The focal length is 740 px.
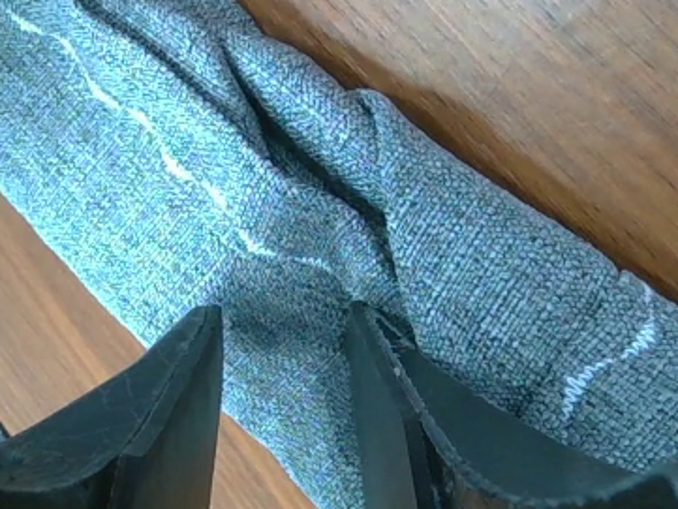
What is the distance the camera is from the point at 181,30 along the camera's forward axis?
134 mm

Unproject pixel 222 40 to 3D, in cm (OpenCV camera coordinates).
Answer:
(-2.2, -4.0, 13.7)

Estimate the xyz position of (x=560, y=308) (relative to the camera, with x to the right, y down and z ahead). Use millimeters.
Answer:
(33, 8, 112)

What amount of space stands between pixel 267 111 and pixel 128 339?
0.364ft

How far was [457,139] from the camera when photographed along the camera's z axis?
0.130m

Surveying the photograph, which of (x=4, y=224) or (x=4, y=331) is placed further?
(x=4, y=331)

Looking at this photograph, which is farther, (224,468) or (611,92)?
(224,468)

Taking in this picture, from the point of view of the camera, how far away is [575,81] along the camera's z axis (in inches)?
4.51

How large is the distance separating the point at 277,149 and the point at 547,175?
0.158 feet

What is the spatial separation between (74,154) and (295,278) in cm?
5.8

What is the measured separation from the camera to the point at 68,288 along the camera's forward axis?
23.0 cm

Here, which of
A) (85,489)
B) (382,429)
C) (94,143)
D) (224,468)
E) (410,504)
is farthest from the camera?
(224,468)

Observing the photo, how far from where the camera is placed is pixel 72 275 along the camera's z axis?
0.741 ft

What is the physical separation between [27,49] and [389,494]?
0.391ft

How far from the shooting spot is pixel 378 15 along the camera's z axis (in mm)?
130

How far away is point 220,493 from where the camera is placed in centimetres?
22.3

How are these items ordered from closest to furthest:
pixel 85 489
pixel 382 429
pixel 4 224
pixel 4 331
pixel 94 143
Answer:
pixel 85 489 → pixel 382 429 → pixel 94 143 → pixel 4 224 → pixel 4 331

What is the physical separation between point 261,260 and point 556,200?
5.5cm

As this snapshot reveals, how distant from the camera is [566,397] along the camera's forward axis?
0.109 metres

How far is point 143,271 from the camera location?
0.156 metres

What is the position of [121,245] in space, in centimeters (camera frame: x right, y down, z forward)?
(-4.7, -0.2, 15.8)

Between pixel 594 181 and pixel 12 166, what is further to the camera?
pixel 12 166
